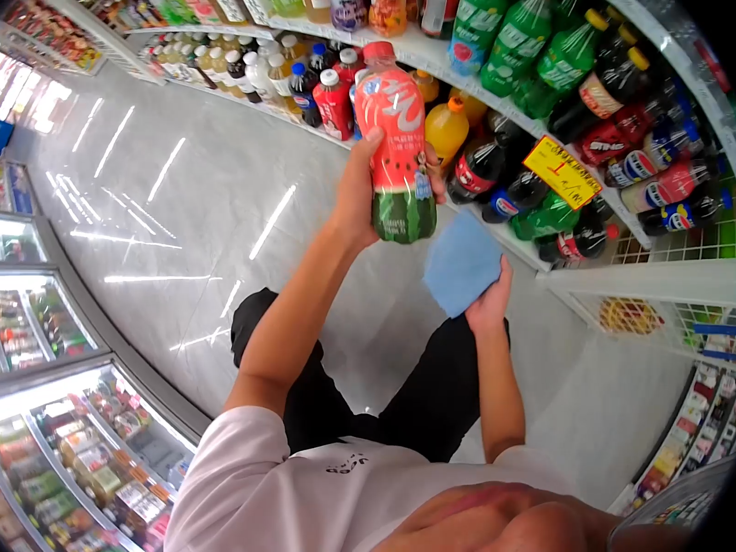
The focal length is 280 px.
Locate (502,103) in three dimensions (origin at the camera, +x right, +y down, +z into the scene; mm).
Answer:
(221, -273, 353)

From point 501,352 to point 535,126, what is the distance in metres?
0.378

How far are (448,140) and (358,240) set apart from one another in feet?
1.276

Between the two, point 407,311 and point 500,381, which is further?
point 407,311

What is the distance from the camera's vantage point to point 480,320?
45.3cm

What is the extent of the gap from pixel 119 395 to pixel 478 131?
4.712 ft

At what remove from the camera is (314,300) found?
1.060ft

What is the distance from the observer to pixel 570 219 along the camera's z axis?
503 millimetres

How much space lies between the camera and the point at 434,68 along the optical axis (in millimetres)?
365

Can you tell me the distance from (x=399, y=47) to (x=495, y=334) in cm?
50.8

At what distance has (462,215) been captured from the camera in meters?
0.470

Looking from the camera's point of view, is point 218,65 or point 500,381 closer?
point 500,381

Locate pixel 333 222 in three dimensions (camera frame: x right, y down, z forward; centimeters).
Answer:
(-3.7, -5.7, 29.6)

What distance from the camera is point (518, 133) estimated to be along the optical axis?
0.530 m

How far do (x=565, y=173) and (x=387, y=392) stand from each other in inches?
32.33

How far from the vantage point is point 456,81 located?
36.2 cm

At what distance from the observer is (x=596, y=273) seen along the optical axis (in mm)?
633

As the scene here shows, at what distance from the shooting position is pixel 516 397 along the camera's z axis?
41.4cm

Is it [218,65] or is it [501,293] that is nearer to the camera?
[501,293]

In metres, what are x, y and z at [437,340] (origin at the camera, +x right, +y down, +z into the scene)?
(0.148, 0.136, 0.577)

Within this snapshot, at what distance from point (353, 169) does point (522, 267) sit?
0.771 meters
